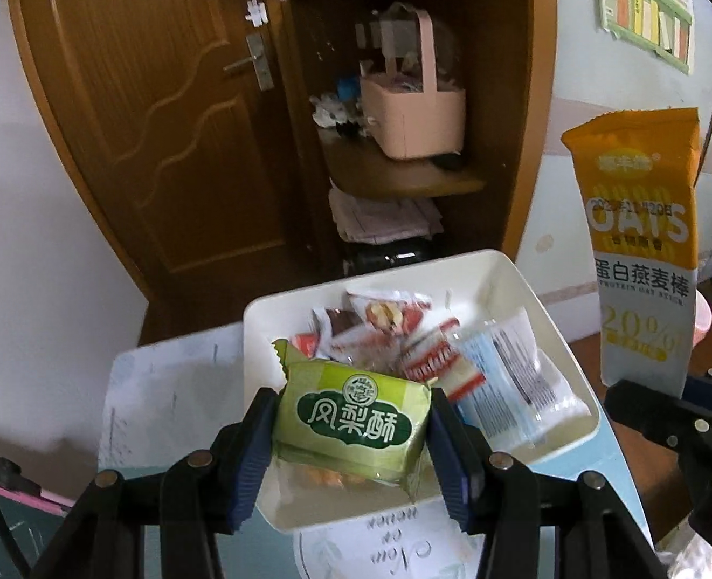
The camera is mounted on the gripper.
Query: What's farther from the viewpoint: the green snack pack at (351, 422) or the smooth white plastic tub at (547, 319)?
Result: the smooth white plastic tub
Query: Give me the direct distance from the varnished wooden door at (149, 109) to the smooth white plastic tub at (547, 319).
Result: ~117.8 cm
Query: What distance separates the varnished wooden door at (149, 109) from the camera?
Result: ~80.6 cm
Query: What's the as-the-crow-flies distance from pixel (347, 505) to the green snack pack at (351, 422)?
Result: ~22.1 cm
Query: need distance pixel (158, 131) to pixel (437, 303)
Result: ~103.9 cm
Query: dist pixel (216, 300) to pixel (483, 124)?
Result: ~127.6 cm
